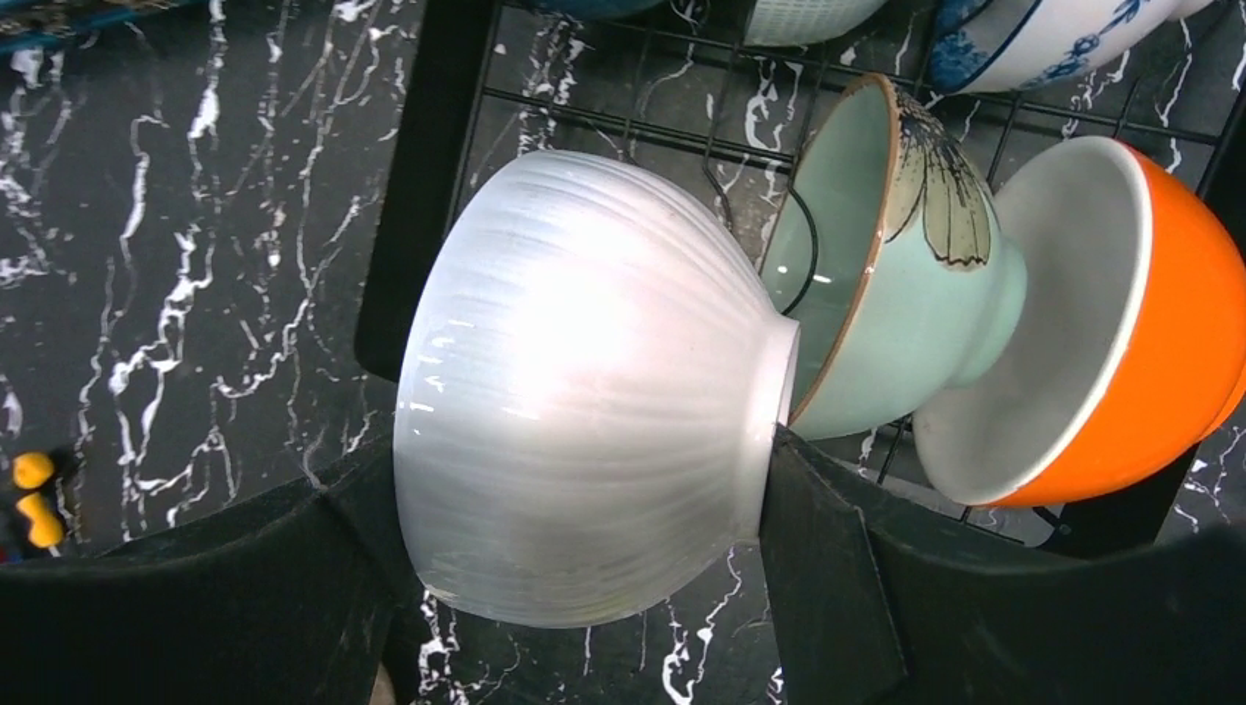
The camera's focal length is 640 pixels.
[request] Give your best guess for how wide the pale ribbed bowl @ column 594, row 388 is. Roughly is fine. Tell me briefly.
[reply] Around 7 cm across.
[request] From the camera's point of view, is the pale ribbed bowl @ column 594, row 388 or the orange-rimmed bowl @ column 1114, row 385 farther away? Answer in a sentence.
[reply] The orange-rimmed bowl is farther.
[request] what is distance of the blue-and-white patterned bowl @ column 1014, row 44 to the camera
Roughly is fine. Answer in a sentence.
[reply] It's roughly 17 cm from the lens.
